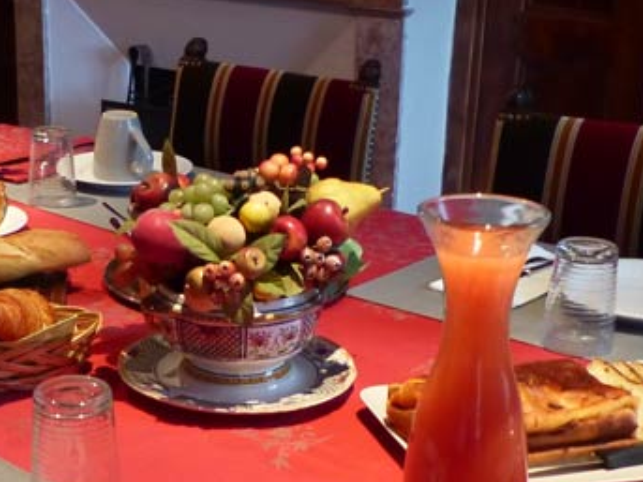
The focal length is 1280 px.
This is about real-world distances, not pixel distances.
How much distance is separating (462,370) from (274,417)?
290 mm

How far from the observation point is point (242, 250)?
1.05 metres

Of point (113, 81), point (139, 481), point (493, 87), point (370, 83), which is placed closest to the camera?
point (139, 481)

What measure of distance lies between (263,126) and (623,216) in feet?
2.00

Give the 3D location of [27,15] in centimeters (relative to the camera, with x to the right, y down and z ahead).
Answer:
(-93, -72, 402)

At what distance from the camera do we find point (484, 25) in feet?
10.7

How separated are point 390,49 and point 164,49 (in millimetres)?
848

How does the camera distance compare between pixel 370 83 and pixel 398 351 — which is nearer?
pixel 398 351

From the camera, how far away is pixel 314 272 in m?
1.07

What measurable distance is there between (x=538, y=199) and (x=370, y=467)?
2.95ft

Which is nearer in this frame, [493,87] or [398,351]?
[398,351]

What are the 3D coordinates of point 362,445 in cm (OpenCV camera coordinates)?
(3, 17, 106)

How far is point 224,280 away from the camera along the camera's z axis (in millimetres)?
1033

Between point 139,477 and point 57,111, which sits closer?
point 139,477

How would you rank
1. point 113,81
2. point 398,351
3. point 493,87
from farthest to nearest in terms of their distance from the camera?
1. point 113,81
2. point 493,87
3. point 398,351

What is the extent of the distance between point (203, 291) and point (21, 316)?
0.60ft

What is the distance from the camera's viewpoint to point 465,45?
3.29m

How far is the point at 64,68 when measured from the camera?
4.01m

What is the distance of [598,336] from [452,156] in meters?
2.12

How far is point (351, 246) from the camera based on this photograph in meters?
1.12

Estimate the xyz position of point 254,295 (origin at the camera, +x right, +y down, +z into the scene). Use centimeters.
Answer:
(-6, 4, 106)

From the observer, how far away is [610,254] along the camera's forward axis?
1.24 m

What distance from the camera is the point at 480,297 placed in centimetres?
83
